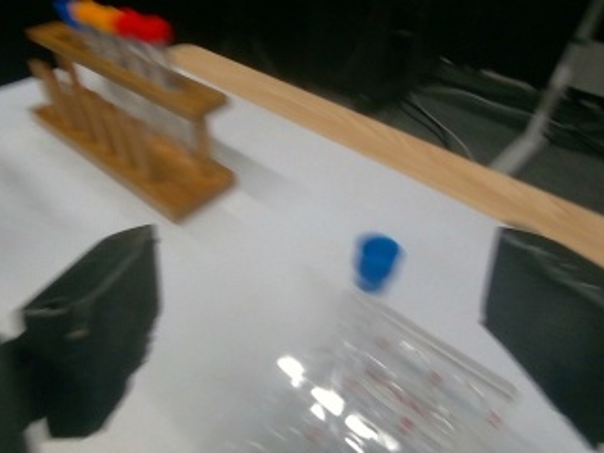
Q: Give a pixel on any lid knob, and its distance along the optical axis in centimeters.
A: The camera can't see the lid knob from here.
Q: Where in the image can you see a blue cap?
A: (376, 259)
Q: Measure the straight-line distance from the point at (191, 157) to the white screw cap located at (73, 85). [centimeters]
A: The camera can't see the white screw cap from here.
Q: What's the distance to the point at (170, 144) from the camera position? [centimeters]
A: 36.9 cm
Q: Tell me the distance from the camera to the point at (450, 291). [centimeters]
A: 28.7 cm
